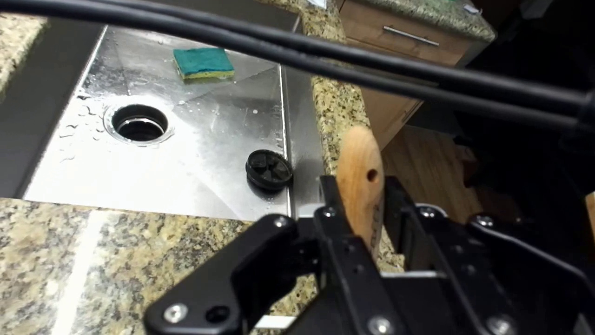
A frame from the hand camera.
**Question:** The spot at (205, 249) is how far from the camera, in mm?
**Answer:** 347mm

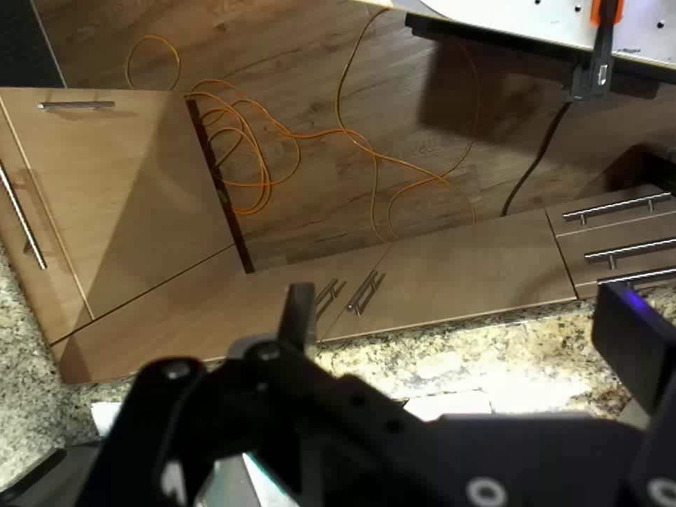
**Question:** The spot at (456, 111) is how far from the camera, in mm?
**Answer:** 1411mm

